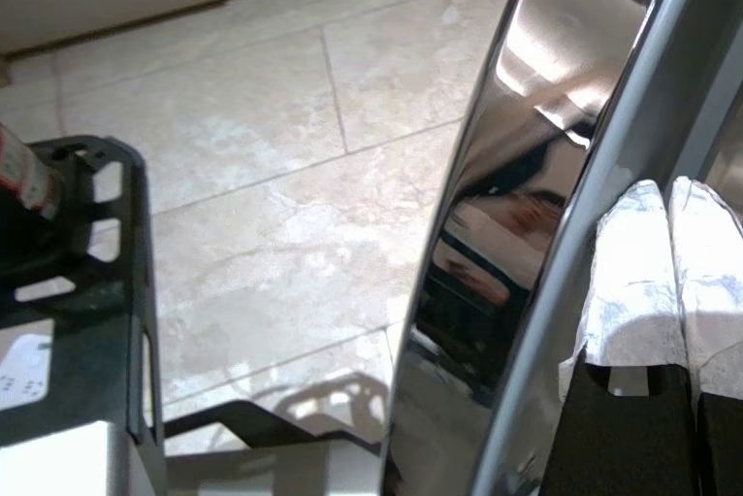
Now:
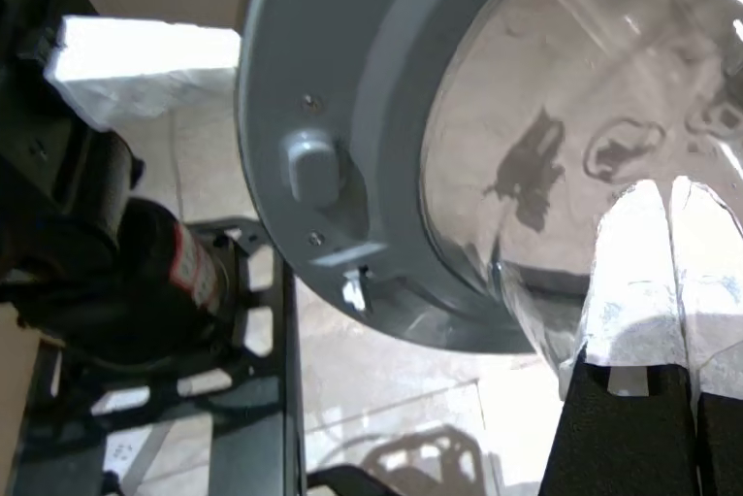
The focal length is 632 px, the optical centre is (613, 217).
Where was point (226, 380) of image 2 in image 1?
[69, 286]
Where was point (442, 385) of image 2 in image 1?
[351, 334]
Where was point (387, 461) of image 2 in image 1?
[296, 410]
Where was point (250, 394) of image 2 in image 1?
[94, 297]
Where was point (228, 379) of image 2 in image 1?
[71, 285]
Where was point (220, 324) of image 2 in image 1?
[59, 231]
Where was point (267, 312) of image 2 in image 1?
[114, 223]
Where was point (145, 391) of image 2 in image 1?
out of view
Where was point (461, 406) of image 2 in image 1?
[370, 352]
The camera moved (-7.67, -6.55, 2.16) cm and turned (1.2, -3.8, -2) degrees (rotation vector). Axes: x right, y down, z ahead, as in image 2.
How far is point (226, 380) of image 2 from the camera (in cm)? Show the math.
Same point in image 1: (69, 286)
Lens distortion: small
With the camera's turn undone = (69, 286) rotated by (-1.2, 3.8, 2) degrees = (135, 278)
Parallax in y = 278 - 380 = -102 px
Pixels from centre = 278 - 217 = 61 px
Depth = (focal length * move down - pixels from centre * move ahead) / parallax = (632 * (-6.55) - 61 * 2.16) / (-102) = (-4139.6 - 131.76) / (-102) = -4271.36 / (-102) = 41.9 cm
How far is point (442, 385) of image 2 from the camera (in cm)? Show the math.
Same point in image 1: (351, 334)
Lens distortion: small
With the camera's turn undone = (351, 334) rotated by (-1.2, 3.8, 2) degrees = (394, 336)
Parallax in y = 336 - 385 = -49 px
Pixels from centre = 336 - 217 = 119 px
Depth = (focal length * move down - pixels from centre * move ahead) / parallax = (632 * (-6.55) - 119 * 2.16) / (-49) = (-4139.6 - 257.04) / (-49) = -4396.64 / (-49) = 89.7 cm
